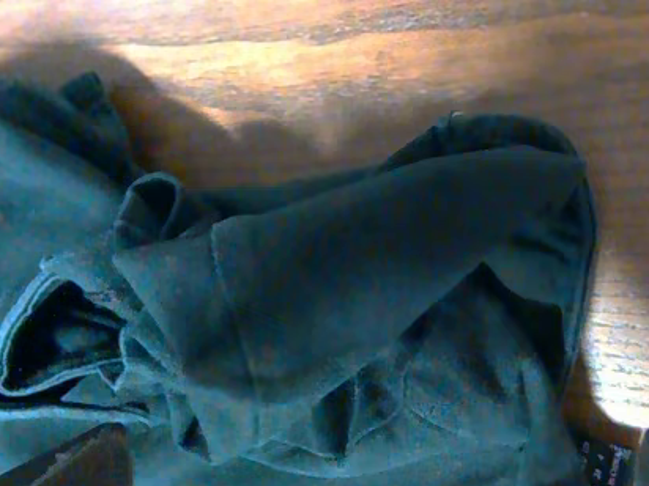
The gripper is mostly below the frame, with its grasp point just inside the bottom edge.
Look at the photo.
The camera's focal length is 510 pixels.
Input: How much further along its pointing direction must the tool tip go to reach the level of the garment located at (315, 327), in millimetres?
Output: Around 24 mm to go.
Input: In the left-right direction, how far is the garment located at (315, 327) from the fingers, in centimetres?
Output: About 1.4 cm to the left.
